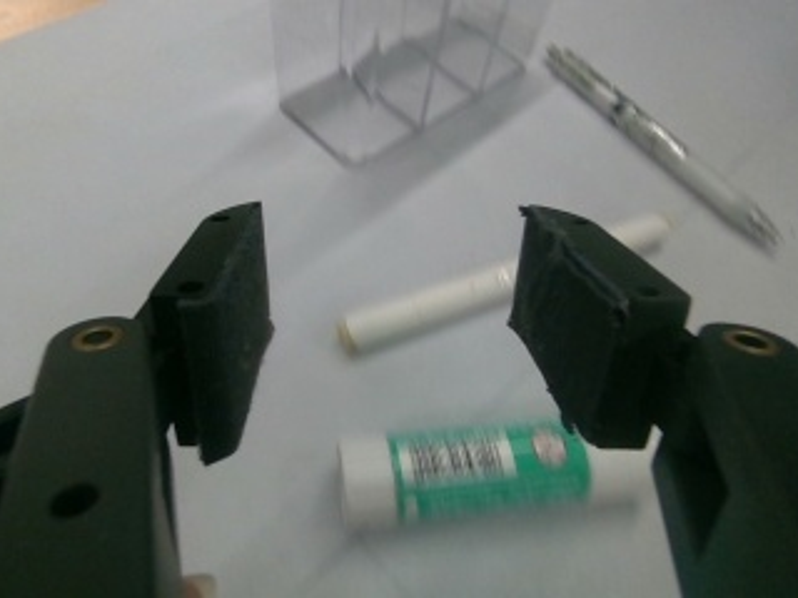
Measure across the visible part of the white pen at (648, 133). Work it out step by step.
Physical size ≈ 14.6 cm
Opposite edges: (548, 49), (777, 243)
Size in pixels = √((777 - 548)² + (243 - 49)²) = 300 px
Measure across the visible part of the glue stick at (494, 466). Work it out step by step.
Physical size ≈ 2.3 cm
Opposite edges: (490, 428), (499, 510)
Size in pixels = √((499 - 490)² + (510 - 428)²) = 82 px
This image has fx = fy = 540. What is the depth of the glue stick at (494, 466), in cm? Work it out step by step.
Depth = focal length × physical size / size in pixels = 540 × 2.3 / 82 = 15.1 cm
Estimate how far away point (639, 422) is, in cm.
8.6
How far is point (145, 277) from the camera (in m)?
0.207
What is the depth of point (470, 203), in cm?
23.5
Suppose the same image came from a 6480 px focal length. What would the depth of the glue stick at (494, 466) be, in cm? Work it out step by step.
Depth = focal length × physical size / size in pixels = 6480 × 2.3 / 82 = 181.8 cm
